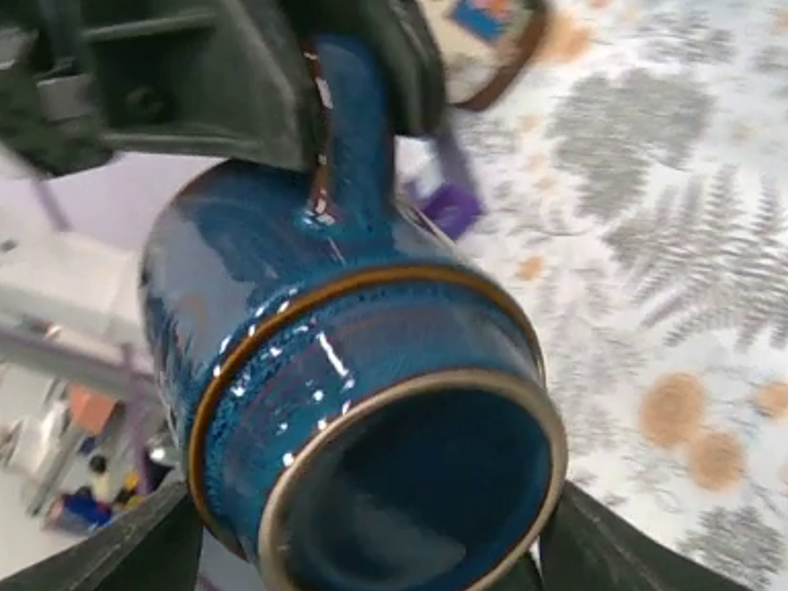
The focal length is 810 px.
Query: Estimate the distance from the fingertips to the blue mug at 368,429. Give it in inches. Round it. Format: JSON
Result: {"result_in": 2}
